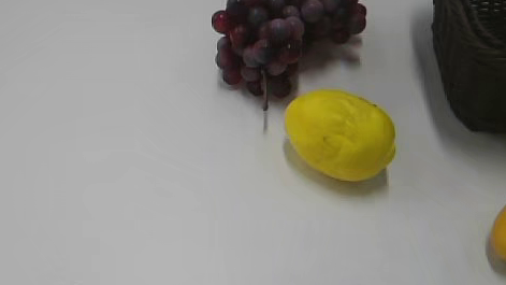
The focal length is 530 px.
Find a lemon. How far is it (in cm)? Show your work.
Pixel: (341, 134)
Endpoints: (284, 117), (394, 153)
Span in pixels = √((394 − 284)² + (153 − 117)²) = 116 px
Actual span ≈ 8.6 cm
Depth = focal length × actual span / span in pixels = 530 × 8.6 / 116 = 39.3 cm
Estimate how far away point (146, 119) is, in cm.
47.0
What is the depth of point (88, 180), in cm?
43.6
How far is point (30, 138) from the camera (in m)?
0.460
